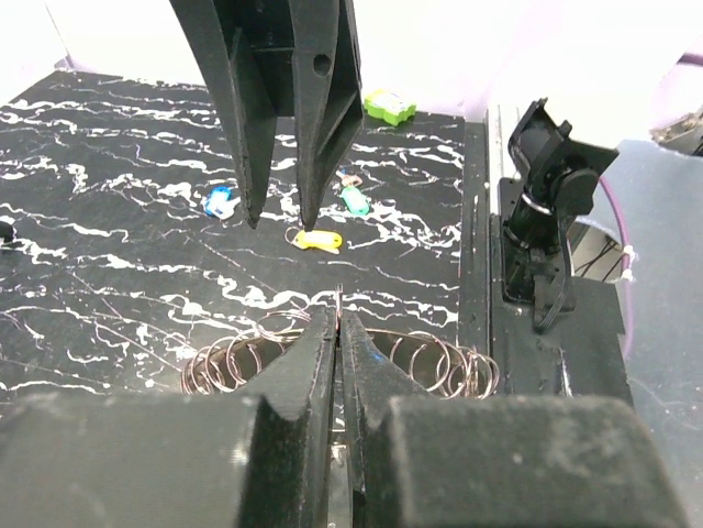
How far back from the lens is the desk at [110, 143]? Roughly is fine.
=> About 596 mm
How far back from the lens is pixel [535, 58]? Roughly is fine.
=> About 614 mm
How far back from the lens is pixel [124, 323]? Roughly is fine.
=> About 404 mm
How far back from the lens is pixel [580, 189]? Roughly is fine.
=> About 385 mm
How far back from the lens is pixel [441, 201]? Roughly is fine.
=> About 529 mm
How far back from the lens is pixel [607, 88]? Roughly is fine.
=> About 346 mm
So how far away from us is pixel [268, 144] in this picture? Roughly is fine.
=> About 246 mm
